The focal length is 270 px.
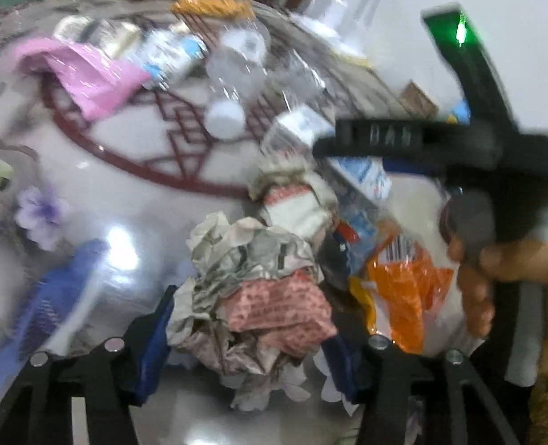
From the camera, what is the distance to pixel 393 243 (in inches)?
6.24

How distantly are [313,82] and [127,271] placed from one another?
323 mm

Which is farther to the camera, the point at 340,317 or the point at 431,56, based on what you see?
the point at 431,56

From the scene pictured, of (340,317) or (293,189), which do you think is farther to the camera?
(293,189)

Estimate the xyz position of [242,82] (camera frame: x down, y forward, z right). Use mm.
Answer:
(-131, 231, -27)

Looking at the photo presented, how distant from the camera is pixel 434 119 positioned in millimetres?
106

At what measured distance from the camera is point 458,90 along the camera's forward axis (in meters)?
0.45

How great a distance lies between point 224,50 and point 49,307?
0.840ft

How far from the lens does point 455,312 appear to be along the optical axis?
0.809 feet

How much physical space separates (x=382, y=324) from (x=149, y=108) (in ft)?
0.84

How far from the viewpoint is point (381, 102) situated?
46.0cm

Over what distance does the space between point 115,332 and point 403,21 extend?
766 millimetres

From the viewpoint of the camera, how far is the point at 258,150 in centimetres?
23.9

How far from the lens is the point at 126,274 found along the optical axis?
5.51 inches

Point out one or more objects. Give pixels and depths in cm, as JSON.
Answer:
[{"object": "orange plastic wrapper", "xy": [404, 292], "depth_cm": 14.4}]

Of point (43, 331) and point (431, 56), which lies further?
point (431, 56)

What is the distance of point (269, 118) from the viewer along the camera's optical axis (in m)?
0.27

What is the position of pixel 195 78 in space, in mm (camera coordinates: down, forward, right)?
(-160, 264, -84)
